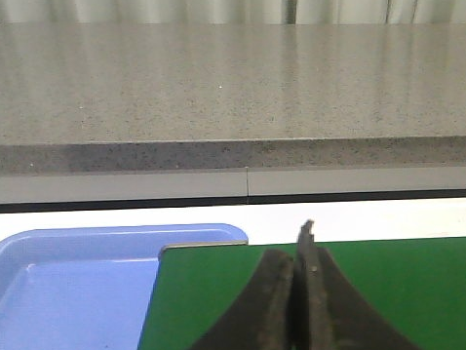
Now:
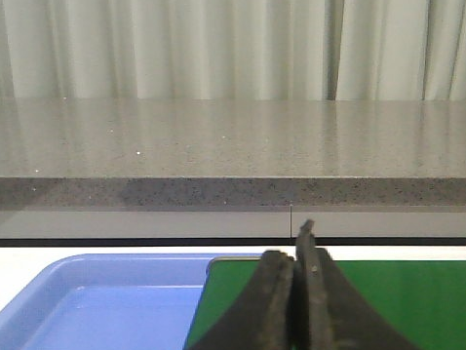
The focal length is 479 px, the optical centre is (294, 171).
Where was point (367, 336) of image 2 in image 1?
on the gripper
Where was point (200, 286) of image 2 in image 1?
[152, 260]
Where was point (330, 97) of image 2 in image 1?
[289, 20]
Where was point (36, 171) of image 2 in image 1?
out of view
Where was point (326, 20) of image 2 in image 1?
out of view
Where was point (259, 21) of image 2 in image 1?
out of view
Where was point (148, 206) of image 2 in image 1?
[96, 171]
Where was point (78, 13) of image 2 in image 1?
out of view
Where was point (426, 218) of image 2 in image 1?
[381, 176]
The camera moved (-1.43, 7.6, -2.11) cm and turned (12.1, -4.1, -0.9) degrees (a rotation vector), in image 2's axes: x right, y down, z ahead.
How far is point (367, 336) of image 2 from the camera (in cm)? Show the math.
Match in image 1: it moves with the camera, so can't triangulate
Depth ≈ 7.2 cm
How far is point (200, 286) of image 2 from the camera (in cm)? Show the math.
Match in image 1: (152, 260)
Lens distortion: small
Corrected for the turn = (152, 260) rotated by (-12.1, 4.1, 0.9) degrees = (179, 366)
Shift in y = 366 - 286 = 80 px
Pixels from centre = 366 - 171 = 195 px
Depth = (focal length × move down - pixels from centre × move ahead) / shift = (479 × 7.6 - 195 × (-2.11)) / 80 = (3640.4 - (-411.45)) / 80 = 4051.85 / 80 = 50.6 cm
